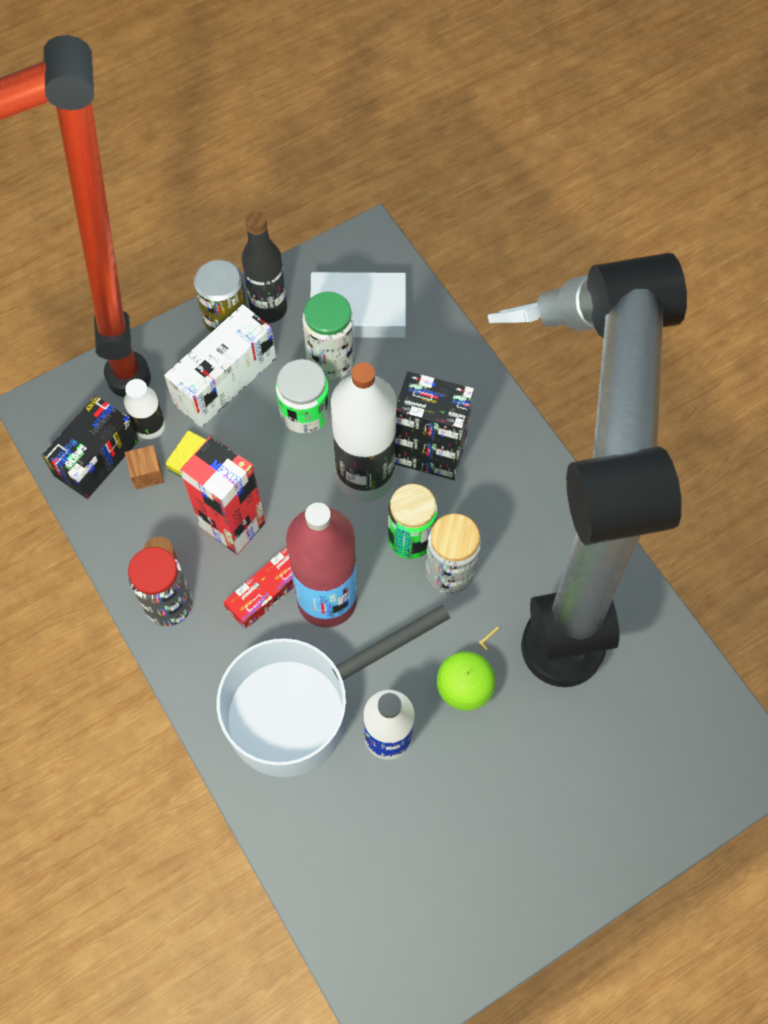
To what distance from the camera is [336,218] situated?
2859 millimetres

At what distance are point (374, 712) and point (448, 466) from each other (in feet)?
1.391

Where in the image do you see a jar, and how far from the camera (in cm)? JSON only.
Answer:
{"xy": [452, 553], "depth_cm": 164.8}

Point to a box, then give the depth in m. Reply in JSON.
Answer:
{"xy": [224, 494], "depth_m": 1.611}

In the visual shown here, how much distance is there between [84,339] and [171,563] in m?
1.242

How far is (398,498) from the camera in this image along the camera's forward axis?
1691mm

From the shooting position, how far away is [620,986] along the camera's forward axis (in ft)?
7.206

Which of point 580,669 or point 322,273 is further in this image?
point 322,273

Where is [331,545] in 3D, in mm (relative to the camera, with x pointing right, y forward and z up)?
(-65, 1518, -42)

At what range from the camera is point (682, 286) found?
57.71 inches

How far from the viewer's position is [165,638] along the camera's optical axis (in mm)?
1744

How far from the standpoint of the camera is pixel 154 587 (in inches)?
63.82

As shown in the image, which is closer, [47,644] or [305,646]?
[305,646]

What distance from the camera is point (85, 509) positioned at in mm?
1823

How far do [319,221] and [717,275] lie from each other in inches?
36.61

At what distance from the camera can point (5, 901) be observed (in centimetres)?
224.8

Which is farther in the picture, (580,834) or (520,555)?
(520,555)

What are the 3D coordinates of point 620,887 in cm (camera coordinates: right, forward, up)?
(31.3, 161.2, -49.7)

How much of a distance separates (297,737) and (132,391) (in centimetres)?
55.2
